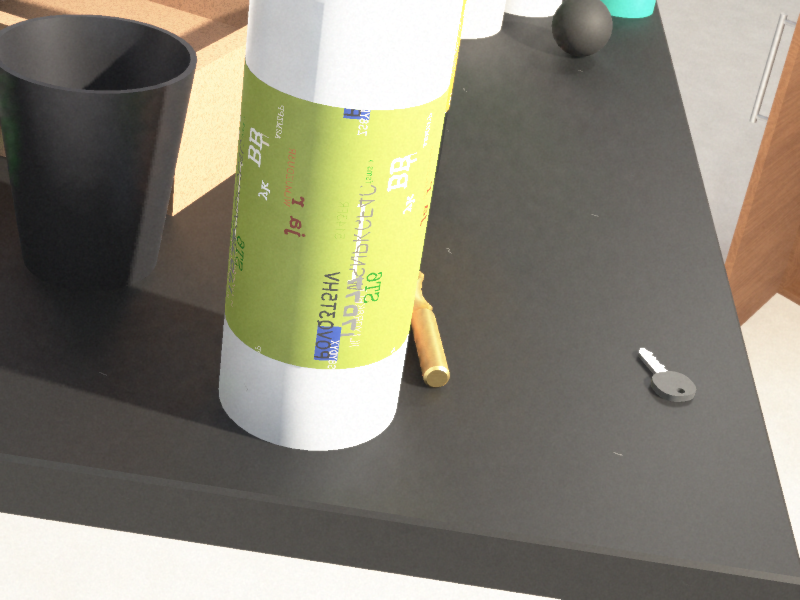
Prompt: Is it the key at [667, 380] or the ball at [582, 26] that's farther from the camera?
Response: the ball

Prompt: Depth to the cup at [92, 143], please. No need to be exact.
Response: approximately 581 millimetres

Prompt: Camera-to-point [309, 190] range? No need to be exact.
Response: approximately 492 millimetres

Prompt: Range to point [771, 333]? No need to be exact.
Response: approximately 2342 millimetres

